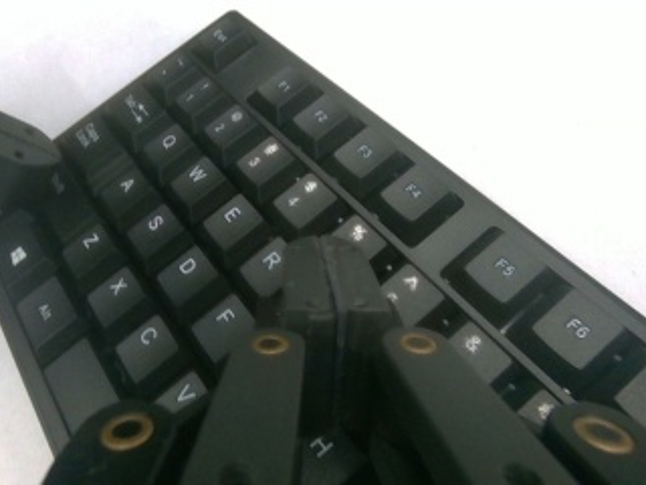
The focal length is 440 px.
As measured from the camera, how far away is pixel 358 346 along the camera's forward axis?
2.92 inches

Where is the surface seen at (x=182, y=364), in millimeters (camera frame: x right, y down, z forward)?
(-35, 30, 106)

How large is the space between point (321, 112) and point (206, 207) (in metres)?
0.045

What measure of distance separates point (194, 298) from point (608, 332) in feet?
0.312

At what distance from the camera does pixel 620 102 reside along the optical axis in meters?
0.152

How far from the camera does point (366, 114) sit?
0.135 meters

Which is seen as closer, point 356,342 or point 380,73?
point 356,342

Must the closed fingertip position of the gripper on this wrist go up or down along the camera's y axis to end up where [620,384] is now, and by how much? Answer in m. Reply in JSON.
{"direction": "down", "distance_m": 0.022}

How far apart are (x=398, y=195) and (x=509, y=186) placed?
46mm

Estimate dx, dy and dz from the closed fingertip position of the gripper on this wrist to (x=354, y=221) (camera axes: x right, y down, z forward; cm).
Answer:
(1.0, -1.2, 0.4)

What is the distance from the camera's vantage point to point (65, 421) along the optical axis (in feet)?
0.346

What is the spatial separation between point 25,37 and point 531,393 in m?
0.260

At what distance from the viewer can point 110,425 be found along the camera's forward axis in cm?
5.2

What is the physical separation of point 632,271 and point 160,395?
12.9 centimetres

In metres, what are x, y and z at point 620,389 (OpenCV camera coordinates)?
(0.059, 0.029, 0.094)

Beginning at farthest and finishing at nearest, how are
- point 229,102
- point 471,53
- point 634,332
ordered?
point 471,53
point 229,102
point 634,332

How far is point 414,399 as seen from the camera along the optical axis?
57 mm

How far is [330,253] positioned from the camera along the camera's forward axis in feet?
0.300

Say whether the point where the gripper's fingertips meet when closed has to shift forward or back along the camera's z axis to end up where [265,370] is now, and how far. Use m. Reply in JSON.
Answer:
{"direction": "back", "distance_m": 0.053}

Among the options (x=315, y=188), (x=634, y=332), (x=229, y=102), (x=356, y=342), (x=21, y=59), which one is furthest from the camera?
(x=21, y=59)

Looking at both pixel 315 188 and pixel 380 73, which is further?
pixel 380 73

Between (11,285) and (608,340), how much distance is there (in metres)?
0.156

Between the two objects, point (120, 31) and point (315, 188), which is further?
point (120, 31)

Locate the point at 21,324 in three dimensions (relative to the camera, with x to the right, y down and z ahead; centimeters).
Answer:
(-8.8, 2.4, 11.9)

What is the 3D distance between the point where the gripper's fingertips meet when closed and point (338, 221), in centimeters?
1.6

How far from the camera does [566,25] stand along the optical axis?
0.170 metres

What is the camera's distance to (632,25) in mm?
166
